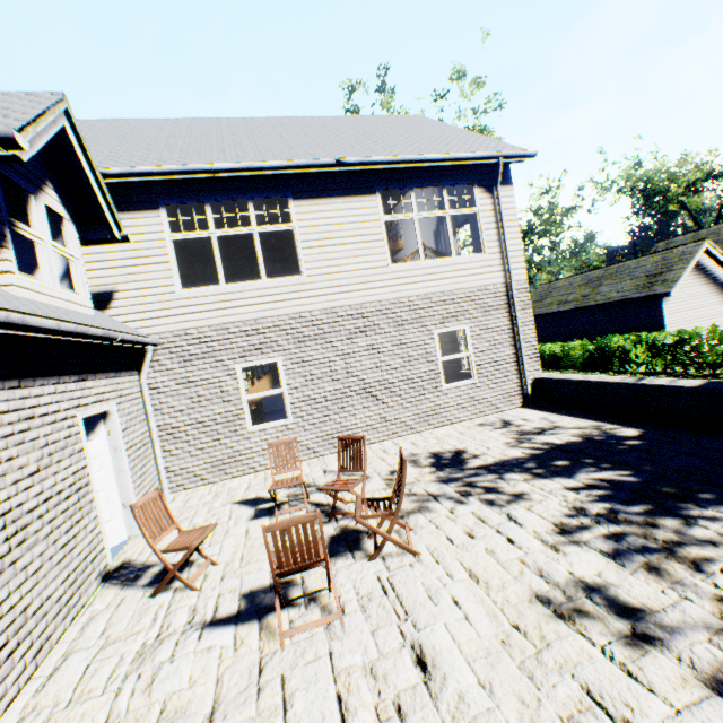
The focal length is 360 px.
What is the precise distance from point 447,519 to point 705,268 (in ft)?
74.7

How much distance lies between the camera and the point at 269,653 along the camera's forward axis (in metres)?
3.16

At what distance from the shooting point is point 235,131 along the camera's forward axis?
11.1m

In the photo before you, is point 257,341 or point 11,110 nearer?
point 11,110

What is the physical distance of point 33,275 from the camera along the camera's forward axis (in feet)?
20.5

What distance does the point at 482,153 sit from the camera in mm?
9375

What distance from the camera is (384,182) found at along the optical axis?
30.1 feet

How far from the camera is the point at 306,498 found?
5.99 m

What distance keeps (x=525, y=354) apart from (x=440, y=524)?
6963 mm

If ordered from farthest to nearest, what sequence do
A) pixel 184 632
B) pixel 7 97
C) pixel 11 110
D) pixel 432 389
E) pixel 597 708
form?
pixel 432 389
pixel 7 97
pixel 11 110
pixel 184 632
pixel 597 708

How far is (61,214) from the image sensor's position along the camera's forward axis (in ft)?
19.6

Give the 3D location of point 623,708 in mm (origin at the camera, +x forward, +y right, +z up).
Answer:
(2258, 1633, -2170)

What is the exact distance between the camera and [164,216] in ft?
26.0

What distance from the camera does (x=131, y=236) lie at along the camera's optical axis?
7191 millimetres

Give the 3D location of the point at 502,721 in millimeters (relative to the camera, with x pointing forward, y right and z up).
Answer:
(2307, 897, -2296)

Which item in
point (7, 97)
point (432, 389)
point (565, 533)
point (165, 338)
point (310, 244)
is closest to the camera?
point (565, 533)

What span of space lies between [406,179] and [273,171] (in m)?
3.35

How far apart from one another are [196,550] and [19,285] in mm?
4068

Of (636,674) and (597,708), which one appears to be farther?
(636,674)

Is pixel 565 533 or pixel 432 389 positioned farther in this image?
pixel 432 389

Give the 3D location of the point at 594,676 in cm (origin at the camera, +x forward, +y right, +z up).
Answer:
(249, 160, -216)

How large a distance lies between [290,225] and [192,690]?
8196 mm

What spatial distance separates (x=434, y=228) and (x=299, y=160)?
295 inches
